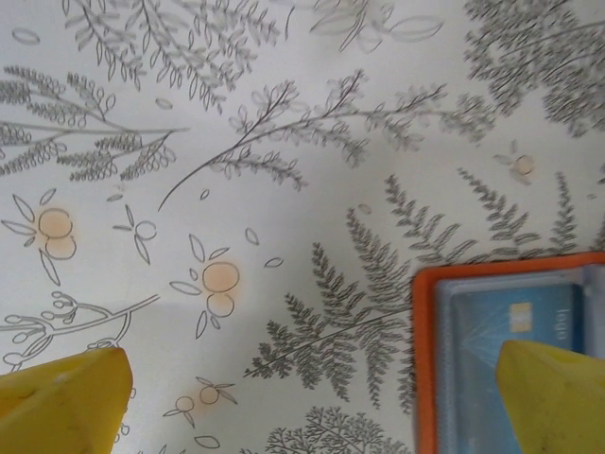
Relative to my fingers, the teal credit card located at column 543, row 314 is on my right.
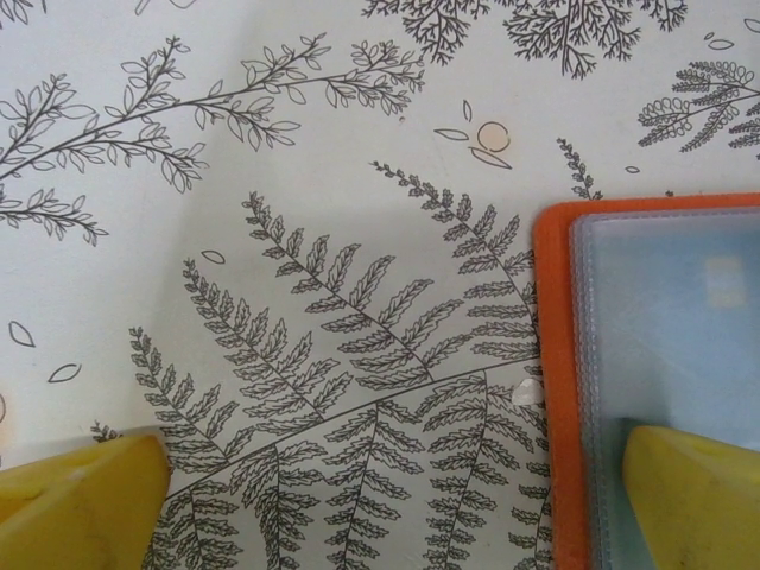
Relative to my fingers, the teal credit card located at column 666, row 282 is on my right.
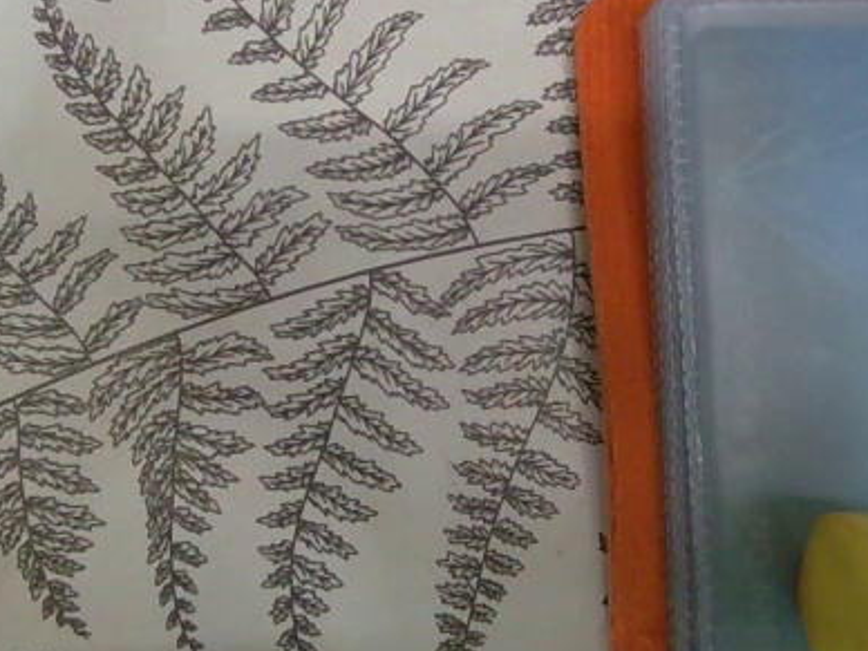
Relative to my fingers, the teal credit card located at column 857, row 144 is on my right.
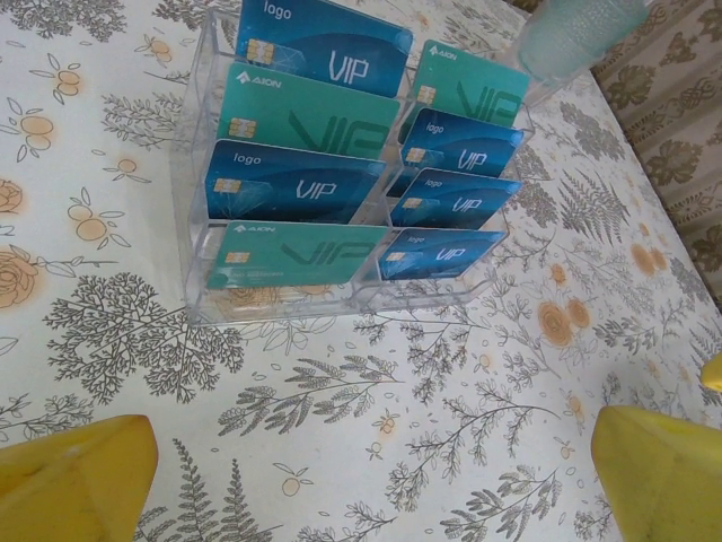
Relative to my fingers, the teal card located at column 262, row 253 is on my left.
